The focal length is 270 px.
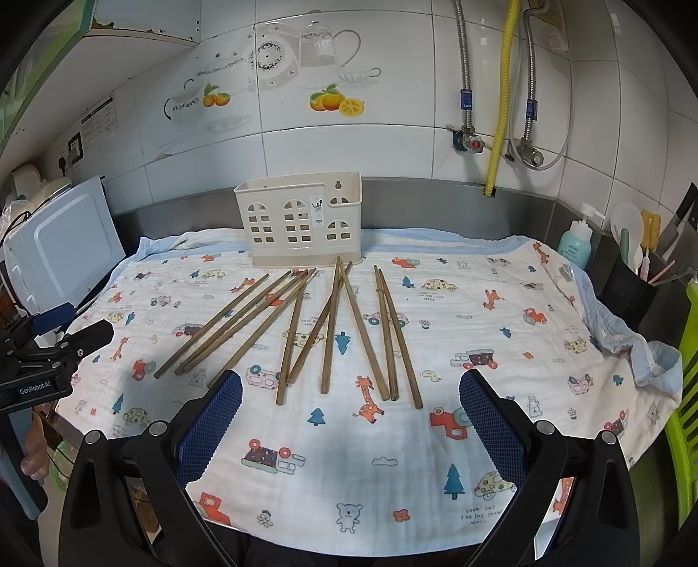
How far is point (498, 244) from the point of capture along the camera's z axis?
491mm

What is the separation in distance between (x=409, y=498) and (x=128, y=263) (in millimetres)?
728

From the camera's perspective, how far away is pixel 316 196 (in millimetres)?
366

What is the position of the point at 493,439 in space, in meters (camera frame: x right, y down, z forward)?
(0.049, 0.049, 0.072)

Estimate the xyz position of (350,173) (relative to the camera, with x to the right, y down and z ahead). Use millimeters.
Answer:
(3, -198, 402)

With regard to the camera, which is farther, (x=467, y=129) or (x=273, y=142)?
(x=273, y=142)

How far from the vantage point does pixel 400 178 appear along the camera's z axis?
482 millimetres

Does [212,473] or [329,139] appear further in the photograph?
[329,139]

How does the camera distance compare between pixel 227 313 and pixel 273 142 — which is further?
pixel 273 142

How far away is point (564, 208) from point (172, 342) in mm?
760

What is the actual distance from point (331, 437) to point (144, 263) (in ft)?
1.906

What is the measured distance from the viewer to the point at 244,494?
171mm

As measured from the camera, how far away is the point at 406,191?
482 mm

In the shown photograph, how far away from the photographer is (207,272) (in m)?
0.448

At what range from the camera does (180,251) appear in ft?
1.731

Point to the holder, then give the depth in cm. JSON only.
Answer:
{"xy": [301, 218], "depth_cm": 39.0}

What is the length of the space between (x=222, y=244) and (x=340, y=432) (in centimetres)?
45.6

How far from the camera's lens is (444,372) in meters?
0.270
